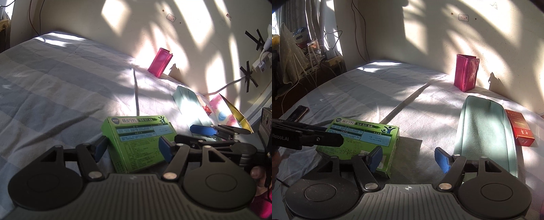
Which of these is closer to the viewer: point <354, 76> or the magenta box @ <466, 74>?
Looks like the magenta box @ <466, 74>.
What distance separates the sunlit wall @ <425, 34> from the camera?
38.0 centimeters.
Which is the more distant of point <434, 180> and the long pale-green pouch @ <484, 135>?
The long pale-green pouch @ <484, 135> is the more distant one.
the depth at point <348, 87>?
37.8 centimeters or so.
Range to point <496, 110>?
The camera is 20.8 centimeters from point <496, 110>.
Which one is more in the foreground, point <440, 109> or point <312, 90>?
I'd say point <440, 109>.
